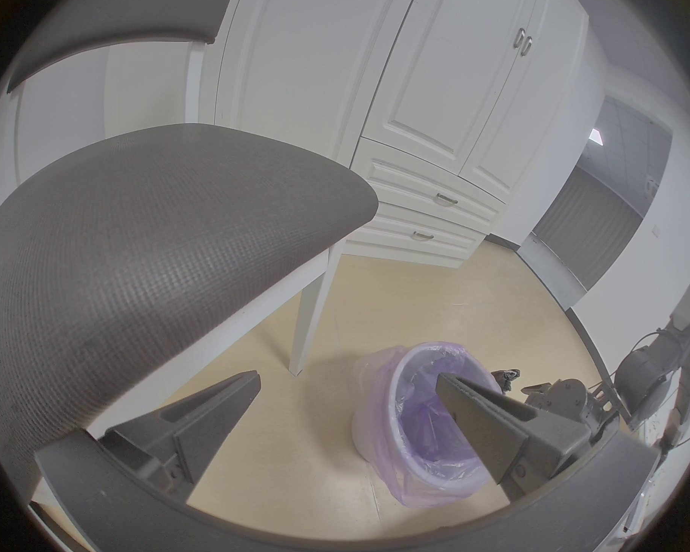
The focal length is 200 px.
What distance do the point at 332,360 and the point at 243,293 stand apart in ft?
1.552

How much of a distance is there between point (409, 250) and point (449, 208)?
0.829 feet

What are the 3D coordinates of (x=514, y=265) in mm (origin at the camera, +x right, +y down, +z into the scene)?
(1649, -109, 1529)

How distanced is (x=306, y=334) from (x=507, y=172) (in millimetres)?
973

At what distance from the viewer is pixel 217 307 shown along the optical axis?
0.054 m

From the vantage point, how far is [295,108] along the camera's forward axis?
400 mm

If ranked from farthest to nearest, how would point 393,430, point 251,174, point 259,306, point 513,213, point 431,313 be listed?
point 513,213 → point 431,313 → point 393,430 → point 259,306 → point 251,174

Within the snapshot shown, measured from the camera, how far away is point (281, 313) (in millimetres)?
540

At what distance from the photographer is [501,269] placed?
4.268 feet

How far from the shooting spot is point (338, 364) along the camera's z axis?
480mm

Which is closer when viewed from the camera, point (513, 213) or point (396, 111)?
point (396, 111)

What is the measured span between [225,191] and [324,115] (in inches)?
20.54

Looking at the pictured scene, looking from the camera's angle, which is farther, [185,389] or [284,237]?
[185,389]

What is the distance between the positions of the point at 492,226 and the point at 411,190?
541mm

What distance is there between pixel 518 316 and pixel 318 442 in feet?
4.081

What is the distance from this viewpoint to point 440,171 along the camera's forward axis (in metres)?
0.589

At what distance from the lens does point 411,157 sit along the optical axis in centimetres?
54.4

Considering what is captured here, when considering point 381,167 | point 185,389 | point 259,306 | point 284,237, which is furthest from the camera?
point 381,167

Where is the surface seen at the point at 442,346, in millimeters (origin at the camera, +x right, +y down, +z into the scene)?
(172, 124, 311)

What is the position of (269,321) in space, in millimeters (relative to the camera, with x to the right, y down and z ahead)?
(-209, 124, 511)

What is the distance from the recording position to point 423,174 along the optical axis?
0.588 meters

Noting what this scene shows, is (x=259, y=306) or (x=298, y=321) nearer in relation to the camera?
(x=259, y=306)

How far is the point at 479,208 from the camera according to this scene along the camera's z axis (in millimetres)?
728
